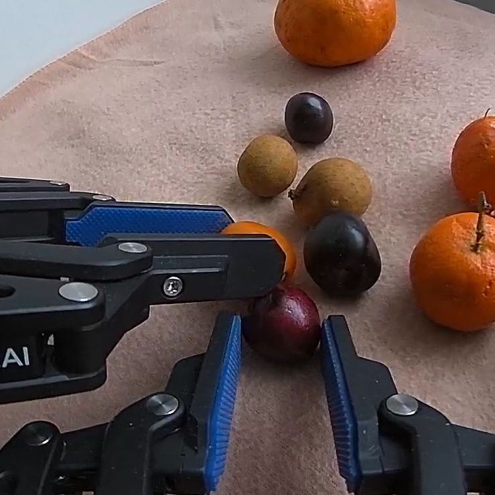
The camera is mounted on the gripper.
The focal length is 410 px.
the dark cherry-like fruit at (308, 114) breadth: 2 cm
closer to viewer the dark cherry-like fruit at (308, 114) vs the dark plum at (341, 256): the dark plum
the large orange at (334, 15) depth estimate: 19 cm
